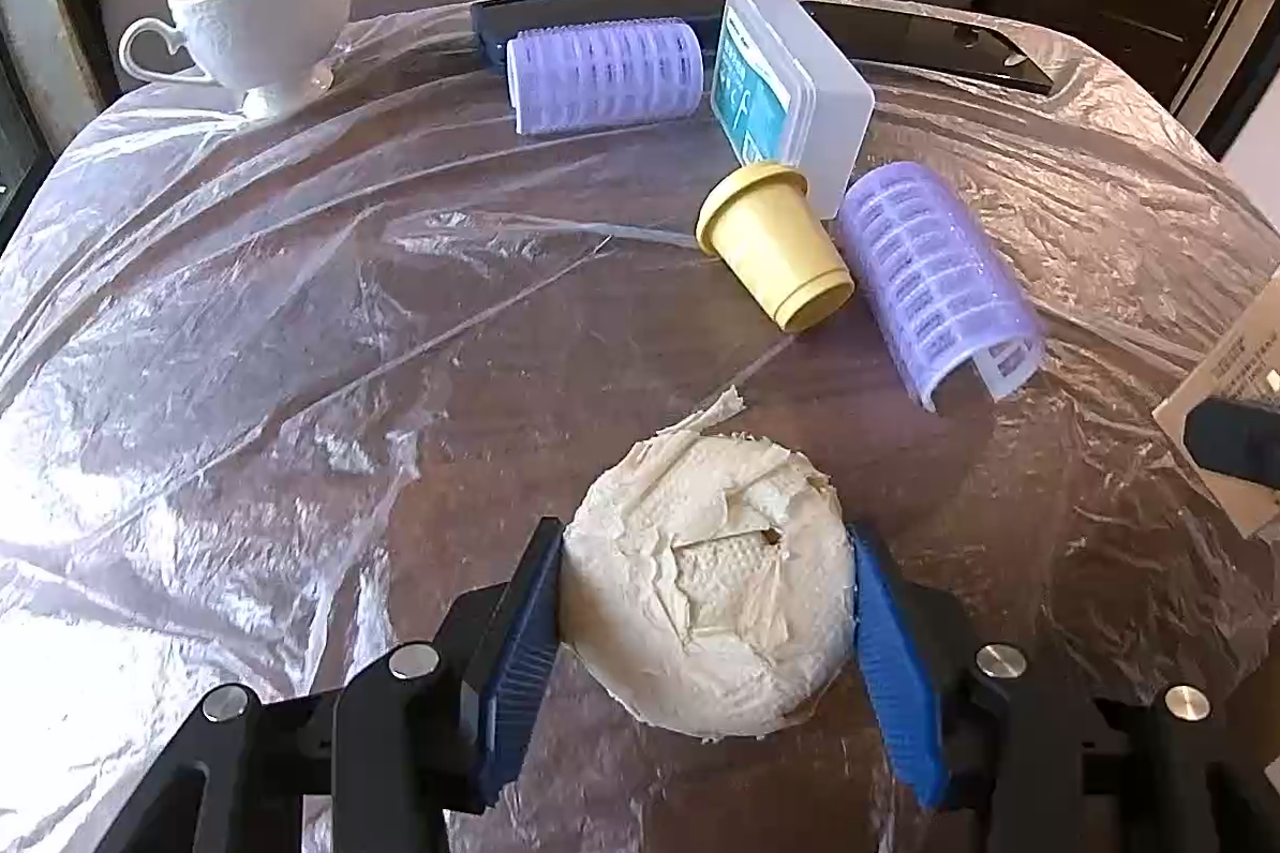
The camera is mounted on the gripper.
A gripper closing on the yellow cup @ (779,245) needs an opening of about 2.7 cm.
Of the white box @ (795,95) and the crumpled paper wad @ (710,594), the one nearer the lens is the crumpled paper wad.
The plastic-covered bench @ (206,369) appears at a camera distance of 14.6 cm.
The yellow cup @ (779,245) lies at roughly 16.5 cm from the camera.
